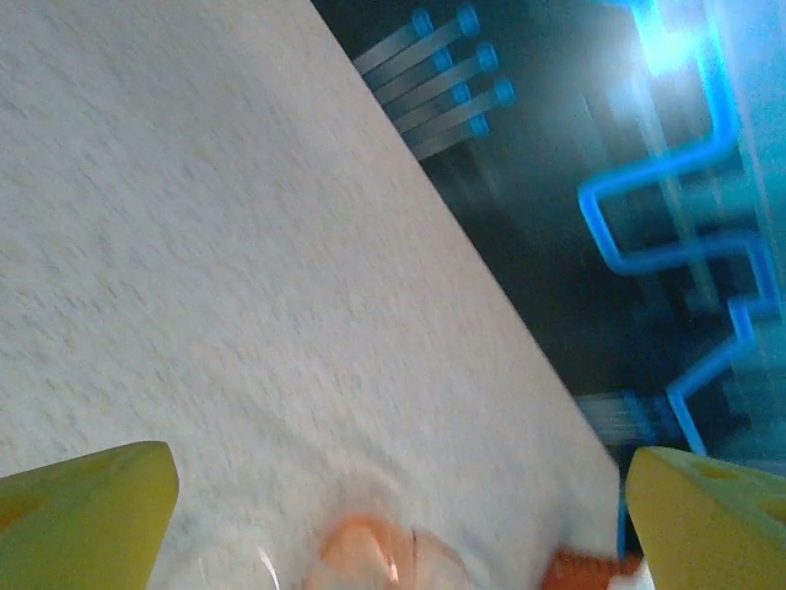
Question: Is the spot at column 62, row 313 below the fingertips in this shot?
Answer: No.

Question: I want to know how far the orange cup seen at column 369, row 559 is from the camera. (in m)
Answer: Depth: 0.382 m.

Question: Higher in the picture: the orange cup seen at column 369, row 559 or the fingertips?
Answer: In the picture, the fingertips appear higher than the orange cup seen at column 369, row 559.

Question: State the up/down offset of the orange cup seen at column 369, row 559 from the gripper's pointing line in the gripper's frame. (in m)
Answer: I'd say 0.291 m down.

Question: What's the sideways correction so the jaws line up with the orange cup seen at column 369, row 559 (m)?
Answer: Probably 0.024 m to the left.

